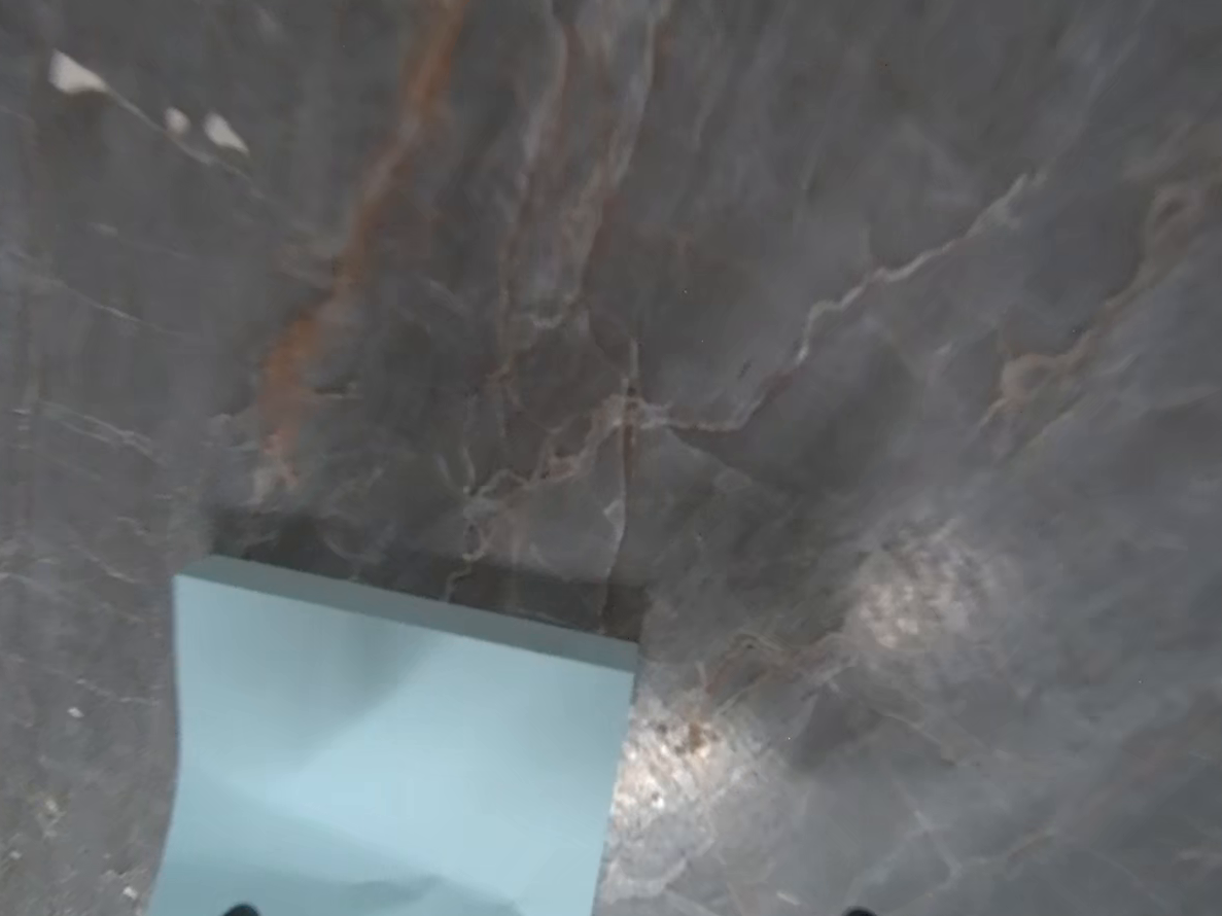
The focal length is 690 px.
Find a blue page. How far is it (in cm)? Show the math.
Location: (399, 738)
Opposite edges: (176, 795), (596, 874)
Span in the image = sqrt((596 - 176)^2 + (874 - 795)^2) = 427 px
True span ≈ 8.1 cm
Distance from the camera = focal length * true span / span in the image = 690 * 8.1 / 427 = 13.1 cm
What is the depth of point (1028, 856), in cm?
12.3
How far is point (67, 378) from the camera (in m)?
0.127
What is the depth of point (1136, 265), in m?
0.096
